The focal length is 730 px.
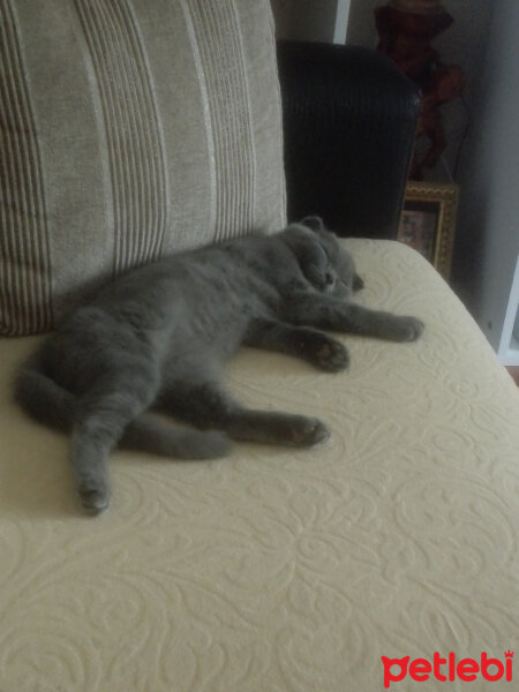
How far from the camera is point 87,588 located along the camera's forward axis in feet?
2.26

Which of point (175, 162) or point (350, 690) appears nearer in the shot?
point (350, 690)

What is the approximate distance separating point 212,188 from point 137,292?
0.76ft

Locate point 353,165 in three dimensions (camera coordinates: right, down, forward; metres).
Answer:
(0.19, -0.37, 1.49)

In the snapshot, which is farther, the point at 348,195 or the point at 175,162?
the point at 348,195

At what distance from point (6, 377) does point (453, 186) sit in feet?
4.14

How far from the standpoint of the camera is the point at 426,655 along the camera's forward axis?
2.13 feet

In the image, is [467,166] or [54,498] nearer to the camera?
[54,498]

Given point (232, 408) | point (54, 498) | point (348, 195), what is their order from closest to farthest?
point (54, 498)
point (232, 408)
point (348, 195)

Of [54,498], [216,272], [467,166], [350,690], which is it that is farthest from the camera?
[467,166]

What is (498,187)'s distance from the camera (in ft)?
5.88

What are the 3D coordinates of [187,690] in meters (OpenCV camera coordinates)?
(-0.06, 0.28, 0.61)

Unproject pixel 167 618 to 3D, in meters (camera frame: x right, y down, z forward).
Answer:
(-0.08, 0.25, 0.66)

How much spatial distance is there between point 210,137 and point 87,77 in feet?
0.71

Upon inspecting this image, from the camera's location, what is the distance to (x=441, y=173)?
6.96ft

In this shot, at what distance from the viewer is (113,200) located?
41.6 inches

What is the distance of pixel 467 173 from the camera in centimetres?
202

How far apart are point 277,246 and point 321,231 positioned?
0.49ft

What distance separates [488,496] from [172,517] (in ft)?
1.17

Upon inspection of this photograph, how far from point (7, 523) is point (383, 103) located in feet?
3.45

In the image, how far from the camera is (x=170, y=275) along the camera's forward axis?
1.10 meters

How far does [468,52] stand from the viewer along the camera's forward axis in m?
1.98

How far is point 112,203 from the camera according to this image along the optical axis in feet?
3.46
